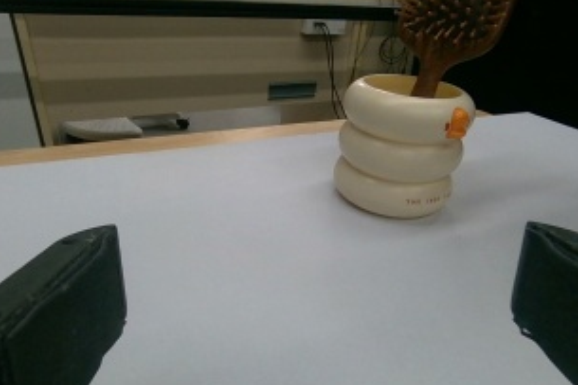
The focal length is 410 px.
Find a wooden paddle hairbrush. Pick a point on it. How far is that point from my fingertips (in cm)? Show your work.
Where the fingertips would meet: pixel (312, 237), depth ≈ 11.2 cm
Wooden paddle hairbrush: pixel (451, 18), depth ≈ 30.4 cm
Forward = object depth − fingertip depth = 30.4 − 11.2 = 19.2 cm
Right of the fingertips ≈ 12.2 cm
Down from the fingertips ≈ -15.2 cm
Distance = √(forward² + right² + down²) = √(19.2² + 12.2² + (-15.2)²) = 27.4 cm
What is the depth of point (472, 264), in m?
0.29
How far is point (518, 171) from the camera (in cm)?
43.9
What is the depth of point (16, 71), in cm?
117.3
